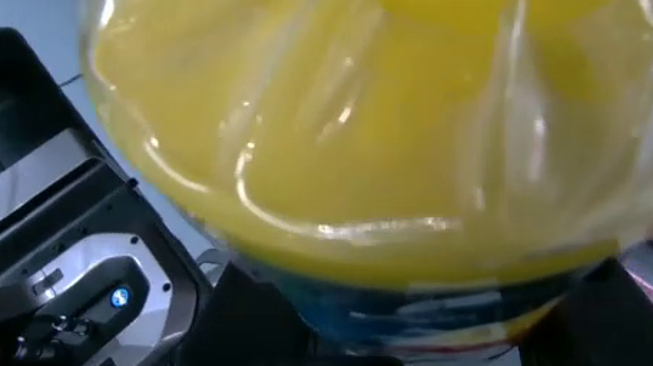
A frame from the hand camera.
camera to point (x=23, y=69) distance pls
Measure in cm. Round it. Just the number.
55

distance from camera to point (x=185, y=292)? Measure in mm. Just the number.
440

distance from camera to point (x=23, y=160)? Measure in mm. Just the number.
493

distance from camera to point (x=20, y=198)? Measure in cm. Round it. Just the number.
48

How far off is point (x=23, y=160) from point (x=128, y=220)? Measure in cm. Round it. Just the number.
13

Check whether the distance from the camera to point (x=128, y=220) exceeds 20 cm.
Yes.

